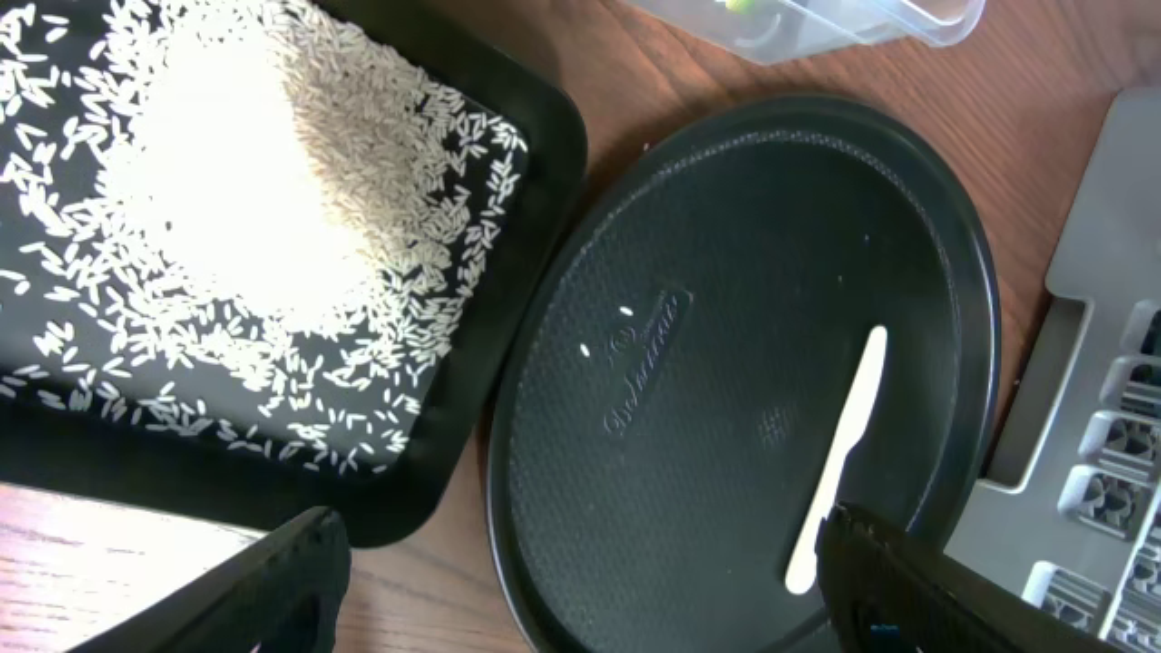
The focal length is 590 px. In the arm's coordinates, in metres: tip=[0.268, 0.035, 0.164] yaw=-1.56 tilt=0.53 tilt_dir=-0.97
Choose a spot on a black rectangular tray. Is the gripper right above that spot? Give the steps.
Black rectangular tray: pixel (69, 454)
Where the gripper would land: (401, 342)
Gap right in the image ≈ -0.113 m
Gap up in the image ≈ -0.029 m
Image right, in the arm's axes = (cos(yaw), sin(yaw)) = (cos(-1.56), sin(-1.56)) = (0.011, -1.000)
Image up, in the arm's axes = (-sin(yaw), cos(yaw)) = (1.000, 0.011)
Move = gap right × image right + gap up × image up = -0.113 × (0.011, -1.000) + (-0.029) × (1.000, 0.011) = (-0.030, 0.113) m
New position = tip + move = (0.268, 0.035) + (-0.030, 0.113) = (0.238, 0.148) m
Distance to move = √((-0.030)² + 0.113²) = 0.117 m
Lined up (within 0.02 m)? 0.117 ≥ 0.02, so no
